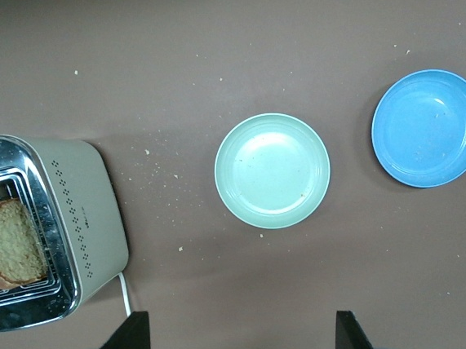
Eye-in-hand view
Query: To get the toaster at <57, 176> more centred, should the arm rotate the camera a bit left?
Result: yes
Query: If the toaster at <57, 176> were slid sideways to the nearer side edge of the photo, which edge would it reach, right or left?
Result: left
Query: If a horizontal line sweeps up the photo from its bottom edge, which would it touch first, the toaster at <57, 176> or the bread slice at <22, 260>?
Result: the bread slice
